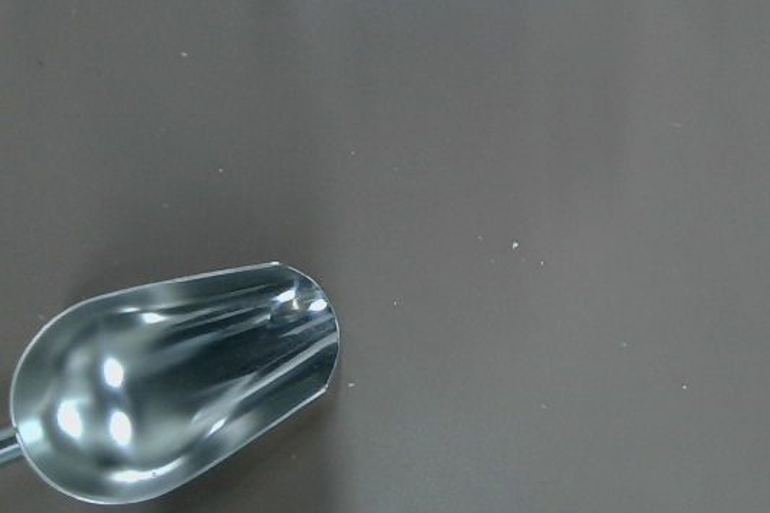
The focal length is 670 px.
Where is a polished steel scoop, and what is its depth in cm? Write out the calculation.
Location: (149, 382)
Opposite edges: (142, 287), (190, 479)
Apparent span = sqrt((190 - 142)^2 + (479 - 287)^2) = 198 px
Physical span ≈ 9.6 cm
Distance from the camera = focal length * physical span / apparent span = 670 * 9.6 / 198 = 32.5 cm
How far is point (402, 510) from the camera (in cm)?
36.0
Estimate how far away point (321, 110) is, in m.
0.360
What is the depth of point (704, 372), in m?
0.370
